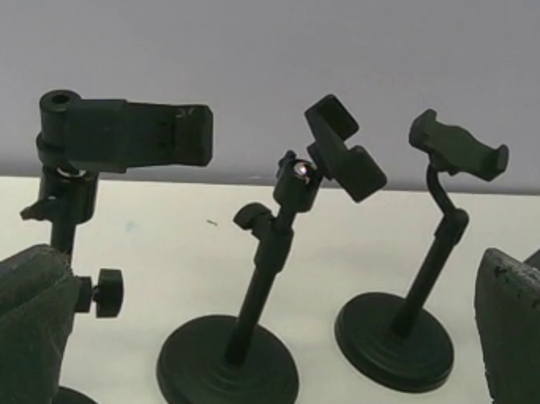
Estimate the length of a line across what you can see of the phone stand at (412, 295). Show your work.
Real span ≈ 22.2 cm
Edge pixels: (379, 382), (474, 138)
Apparent span = √((474 - 379)² + (382 - 138)²) = 262 px
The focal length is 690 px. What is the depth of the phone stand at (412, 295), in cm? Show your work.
Depth = focal length × real span / apparent span = 690 × 22.2 / 262 = 58.5 cm
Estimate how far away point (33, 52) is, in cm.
63.2
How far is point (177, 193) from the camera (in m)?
0.74
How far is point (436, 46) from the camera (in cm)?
78.8
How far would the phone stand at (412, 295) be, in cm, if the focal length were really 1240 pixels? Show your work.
Depth = focal length × real span / apparent span = 1240 × 22.2 / 262 = 105.1 cm
